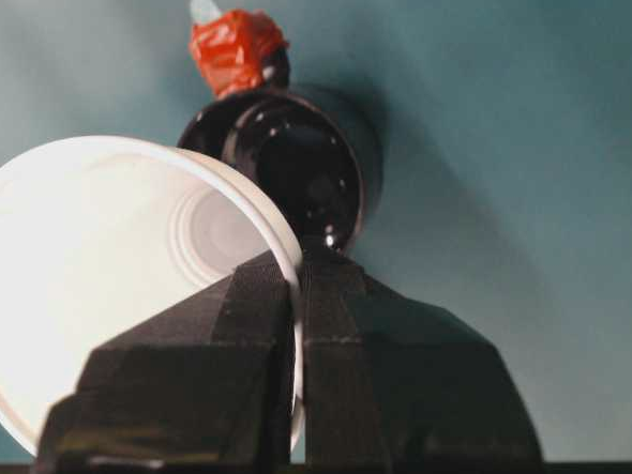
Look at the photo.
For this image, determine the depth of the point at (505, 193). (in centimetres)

Maybe 28.9 cm.

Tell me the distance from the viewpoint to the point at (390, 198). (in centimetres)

The depth is 30.1 cm.

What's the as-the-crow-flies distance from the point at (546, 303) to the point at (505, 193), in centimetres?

I'd say 5.3 cm.

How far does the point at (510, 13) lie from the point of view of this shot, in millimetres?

Estimated at 273 mm.

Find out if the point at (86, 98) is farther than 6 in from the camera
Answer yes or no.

yes

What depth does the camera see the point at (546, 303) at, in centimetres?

29.5 cm or so.

